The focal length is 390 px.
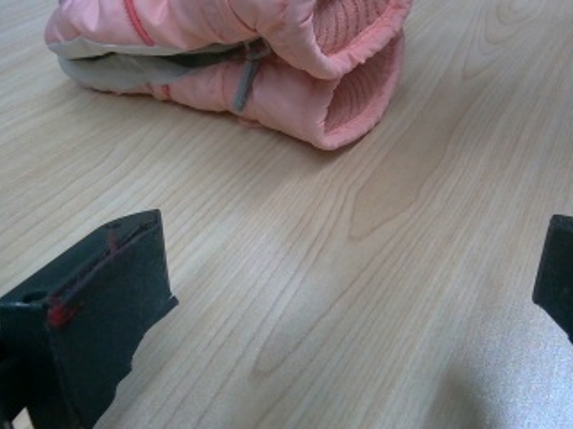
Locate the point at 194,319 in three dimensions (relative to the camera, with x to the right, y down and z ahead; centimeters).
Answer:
(-3.1, 3.5, 13.2)

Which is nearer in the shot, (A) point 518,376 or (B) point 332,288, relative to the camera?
(A) point 518,376

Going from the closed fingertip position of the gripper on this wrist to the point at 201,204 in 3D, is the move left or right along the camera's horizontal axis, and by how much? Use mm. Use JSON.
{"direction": "left", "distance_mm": 54}

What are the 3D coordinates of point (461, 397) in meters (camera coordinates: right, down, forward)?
(0.049, 0.051, 0.105)

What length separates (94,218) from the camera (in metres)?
0.170

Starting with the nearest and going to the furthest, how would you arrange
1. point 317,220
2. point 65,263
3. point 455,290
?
point 65,263
point 455,290
point 317,220

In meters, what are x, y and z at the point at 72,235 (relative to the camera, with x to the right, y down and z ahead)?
(-0.087, 0.008, 0.165)

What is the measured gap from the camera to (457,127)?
182mm

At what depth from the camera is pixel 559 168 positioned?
15.7 centimetres

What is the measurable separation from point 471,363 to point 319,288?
2.06 inches

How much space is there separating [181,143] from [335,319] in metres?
0.121

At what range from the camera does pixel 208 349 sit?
0.408ft

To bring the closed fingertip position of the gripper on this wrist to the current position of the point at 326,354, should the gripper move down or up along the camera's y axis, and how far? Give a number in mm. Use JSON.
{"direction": "down", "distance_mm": 36}

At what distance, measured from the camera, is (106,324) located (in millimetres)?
69

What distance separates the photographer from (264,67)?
17.6 centimetres

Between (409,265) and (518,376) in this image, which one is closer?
(518,376)

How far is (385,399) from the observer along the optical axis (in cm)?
10.7

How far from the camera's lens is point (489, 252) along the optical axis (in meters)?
0.134

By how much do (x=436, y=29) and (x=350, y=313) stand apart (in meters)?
0.214

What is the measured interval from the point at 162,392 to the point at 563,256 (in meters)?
0.112

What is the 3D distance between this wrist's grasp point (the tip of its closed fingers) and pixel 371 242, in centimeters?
3.4

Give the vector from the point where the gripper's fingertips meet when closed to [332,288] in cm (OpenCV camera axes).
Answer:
(-0.2, 1.8, 2.1)

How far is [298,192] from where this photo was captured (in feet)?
0.544

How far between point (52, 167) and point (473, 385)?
0.202 meters

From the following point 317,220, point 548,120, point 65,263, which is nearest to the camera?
point 65,263
